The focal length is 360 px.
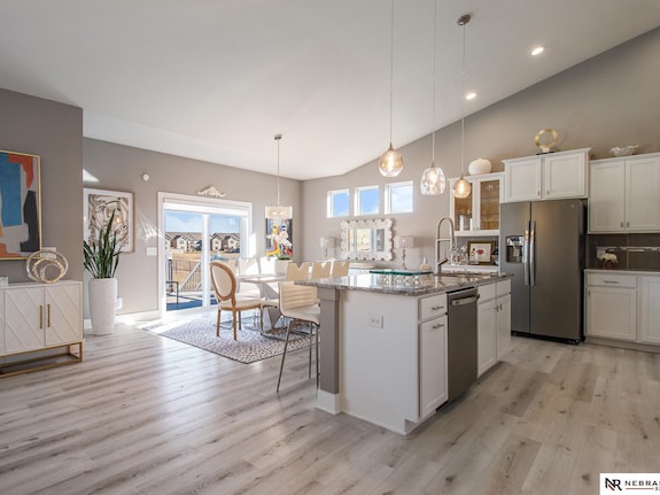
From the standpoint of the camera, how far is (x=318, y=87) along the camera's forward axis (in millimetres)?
4443

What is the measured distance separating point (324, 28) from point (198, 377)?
350 cm

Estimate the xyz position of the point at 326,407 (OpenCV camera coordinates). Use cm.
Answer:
(-3, 116, 262)

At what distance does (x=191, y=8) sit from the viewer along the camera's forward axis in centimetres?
289

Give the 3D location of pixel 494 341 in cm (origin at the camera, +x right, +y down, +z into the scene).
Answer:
(152, 87, 340)

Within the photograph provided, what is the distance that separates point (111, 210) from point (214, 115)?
2.23m

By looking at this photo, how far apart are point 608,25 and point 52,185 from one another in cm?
661

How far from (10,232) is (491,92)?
247 inches

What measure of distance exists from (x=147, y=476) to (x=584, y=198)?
5.26 m

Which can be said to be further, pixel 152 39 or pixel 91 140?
pixel 91 140

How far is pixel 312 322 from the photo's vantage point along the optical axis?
2916mm

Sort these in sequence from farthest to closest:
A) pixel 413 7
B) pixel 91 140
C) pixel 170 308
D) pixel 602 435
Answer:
pixel 170 308
pixel 91 140
pixel 413 7
pixel 602 435

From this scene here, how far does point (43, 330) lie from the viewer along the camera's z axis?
3448 millimetres

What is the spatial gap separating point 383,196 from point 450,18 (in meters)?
3.70

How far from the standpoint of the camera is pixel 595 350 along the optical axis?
4.30 metres

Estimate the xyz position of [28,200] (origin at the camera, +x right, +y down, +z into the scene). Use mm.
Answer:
(-3160, -492, 3628)

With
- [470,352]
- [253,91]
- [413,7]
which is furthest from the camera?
[253,91]

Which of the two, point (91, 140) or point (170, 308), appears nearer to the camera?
point (91, 140)

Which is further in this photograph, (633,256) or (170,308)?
(170,308)

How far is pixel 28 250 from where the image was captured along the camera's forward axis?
3621 millimetres

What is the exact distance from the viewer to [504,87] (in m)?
5.29

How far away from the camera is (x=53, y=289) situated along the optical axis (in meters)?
3.50

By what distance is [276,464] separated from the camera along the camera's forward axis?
6.47 ft
